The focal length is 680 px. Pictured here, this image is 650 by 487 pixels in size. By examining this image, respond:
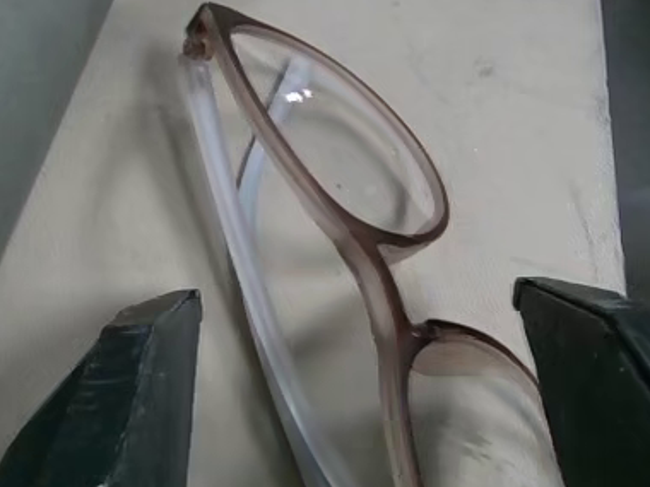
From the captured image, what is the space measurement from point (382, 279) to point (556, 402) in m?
0.036

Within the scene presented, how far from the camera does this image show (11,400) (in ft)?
0.326

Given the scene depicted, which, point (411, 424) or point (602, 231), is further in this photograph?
point (602, 231)

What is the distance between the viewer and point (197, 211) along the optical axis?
0.124 metres

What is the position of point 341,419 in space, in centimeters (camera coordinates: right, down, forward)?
(0.3, 2.9, 11.1)

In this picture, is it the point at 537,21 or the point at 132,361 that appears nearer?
the point at 132,361

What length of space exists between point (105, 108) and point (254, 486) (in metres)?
0.076

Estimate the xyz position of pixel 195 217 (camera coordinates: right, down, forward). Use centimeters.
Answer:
(-2.4, -0.5, 12.3)

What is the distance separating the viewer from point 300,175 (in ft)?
0.404

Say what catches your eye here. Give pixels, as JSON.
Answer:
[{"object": "glasses", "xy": [332, 188]}]

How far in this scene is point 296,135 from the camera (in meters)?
0.136

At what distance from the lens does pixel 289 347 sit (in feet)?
0.376

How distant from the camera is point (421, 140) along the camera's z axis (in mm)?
147

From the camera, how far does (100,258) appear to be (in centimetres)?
11.5

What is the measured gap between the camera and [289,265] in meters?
0.123

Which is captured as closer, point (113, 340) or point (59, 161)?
point (113, 340)

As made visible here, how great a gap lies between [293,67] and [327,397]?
0.227ft

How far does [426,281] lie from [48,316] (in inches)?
2.68
